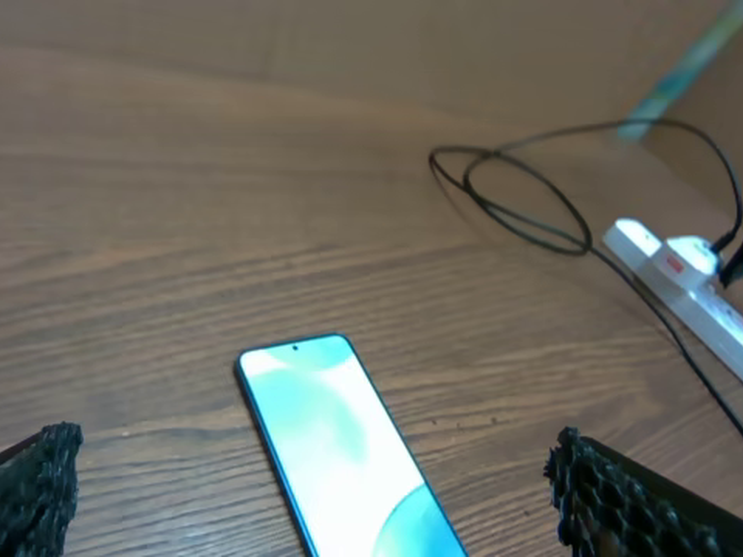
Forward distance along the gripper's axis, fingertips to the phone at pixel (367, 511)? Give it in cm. About 10.0 cm.
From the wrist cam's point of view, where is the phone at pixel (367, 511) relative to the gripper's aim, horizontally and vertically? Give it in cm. Right by 2.3 cm, down by 13.8 cm.
